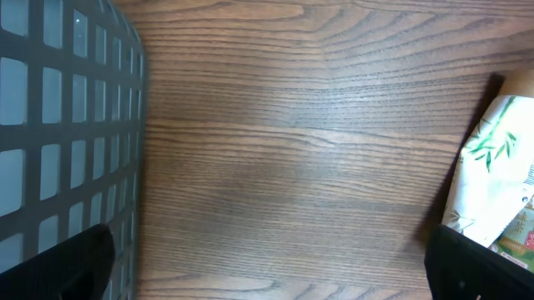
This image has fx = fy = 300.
Tell me the sideways distance I'd have to cover to line up with the green packet seen at (525, 243).
It's 239 mm to the right.
how far do I still have to push forward to be even with the green packet seen at (525, 243)
It's 128 mm.
